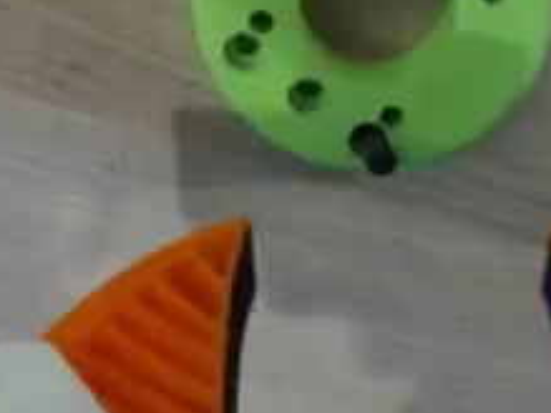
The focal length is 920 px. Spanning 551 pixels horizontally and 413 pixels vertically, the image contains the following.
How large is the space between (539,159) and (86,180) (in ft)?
0.423

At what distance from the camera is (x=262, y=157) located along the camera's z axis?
10.33 inches

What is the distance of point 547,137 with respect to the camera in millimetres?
255

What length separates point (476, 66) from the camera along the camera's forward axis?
229mm

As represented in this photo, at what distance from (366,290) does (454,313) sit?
2.9 cm

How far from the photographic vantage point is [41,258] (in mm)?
280

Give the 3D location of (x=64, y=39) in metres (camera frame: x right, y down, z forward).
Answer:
(-0.055, -0.044, 0.252)

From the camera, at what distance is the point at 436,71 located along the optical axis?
230 millimetres

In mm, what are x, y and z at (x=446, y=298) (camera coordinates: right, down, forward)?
(53, 28, 278)

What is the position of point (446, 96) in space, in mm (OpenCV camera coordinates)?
(44, -28, 232)

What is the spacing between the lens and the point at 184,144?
10.33 inches

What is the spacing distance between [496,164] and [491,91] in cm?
3.4

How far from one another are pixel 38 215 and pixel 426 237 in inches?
4.41

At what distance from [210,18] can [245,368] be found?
11.7cm

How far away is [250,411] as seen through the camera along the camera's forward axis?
29.9 centimetres

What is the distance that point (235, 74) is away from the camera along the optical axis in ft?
0.765

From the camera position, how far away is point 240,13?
22.6 centimetres

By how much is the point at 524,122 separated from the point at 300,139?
0.065m
